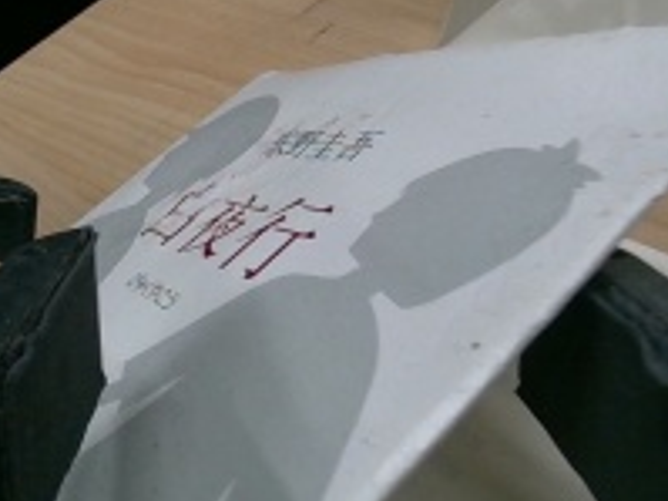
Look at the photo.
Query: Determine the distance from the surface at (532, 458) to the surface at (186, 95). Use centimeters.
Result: 20.6
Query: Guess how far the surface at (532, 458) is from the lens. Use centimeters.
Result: 15.7
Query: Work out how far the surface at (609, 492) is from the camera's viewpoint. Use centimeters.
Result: 8.3
